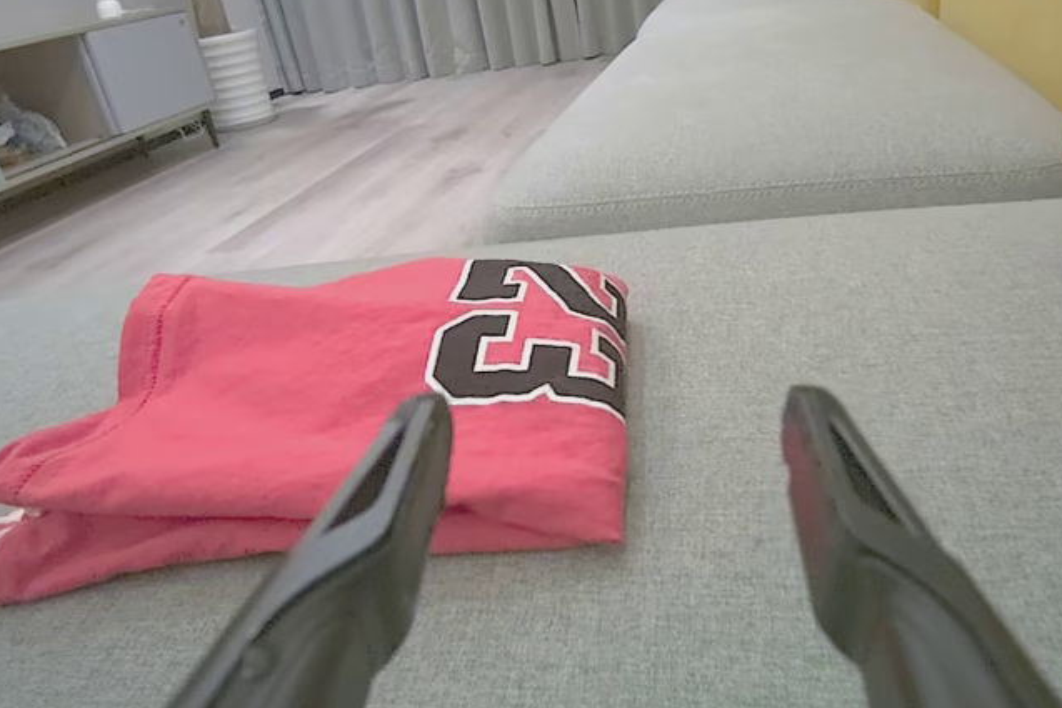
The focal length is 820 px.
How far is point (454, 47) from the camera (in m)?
3.883
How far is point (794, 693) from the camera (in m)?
0.202
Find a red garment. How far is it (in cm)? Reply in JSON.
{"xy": [267, 370], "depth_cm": 30.6}
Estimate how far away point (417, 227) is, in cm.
185.3
